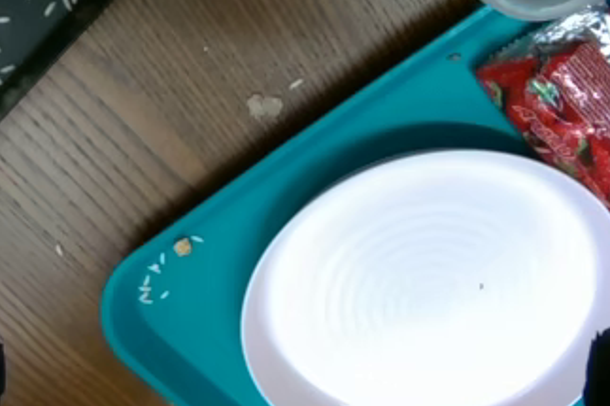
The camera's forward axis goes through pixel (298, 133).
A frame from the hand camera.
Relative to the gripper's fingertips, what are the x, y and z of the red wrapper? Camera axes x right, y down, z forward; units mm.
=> (102, -52, 144)
